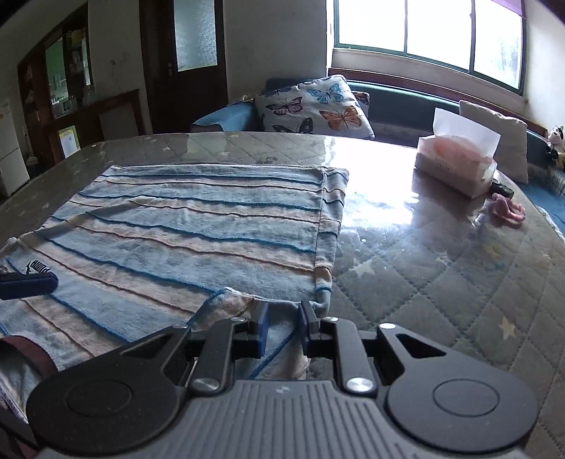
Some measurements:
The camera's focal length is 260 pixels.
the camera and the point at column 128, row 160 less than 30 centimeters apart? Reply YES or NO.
NO
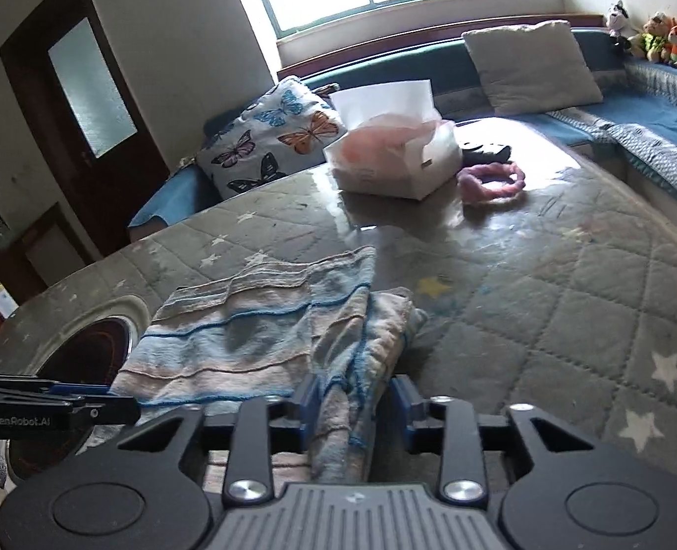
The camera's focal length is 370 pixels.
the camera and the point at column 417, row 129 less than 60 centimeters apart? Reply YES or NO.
YES
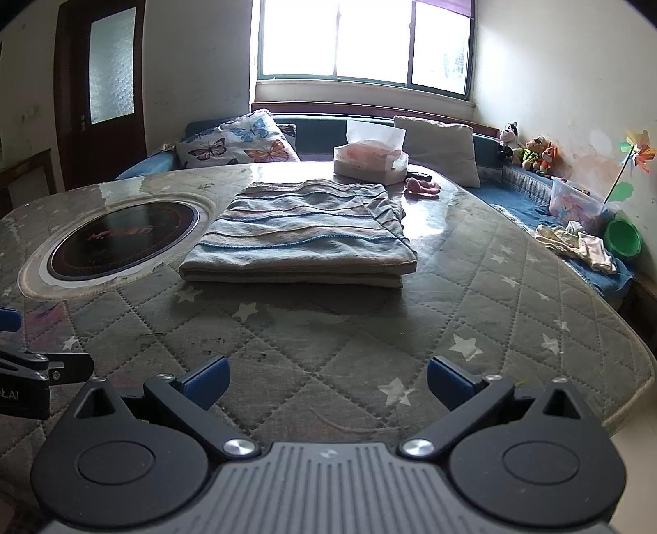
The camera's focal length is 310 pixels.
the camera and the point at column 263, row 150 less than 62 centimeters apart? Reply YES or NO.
NO
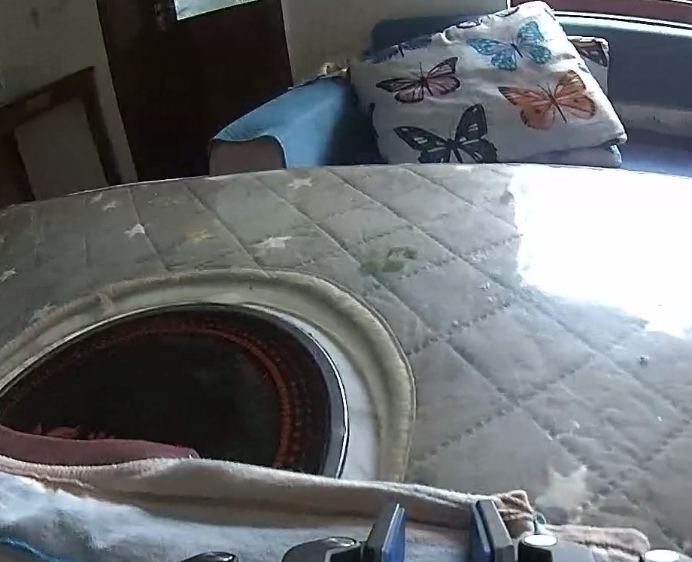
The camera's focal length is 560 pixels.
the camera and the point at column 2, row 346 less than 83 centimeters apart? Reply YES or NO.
YES
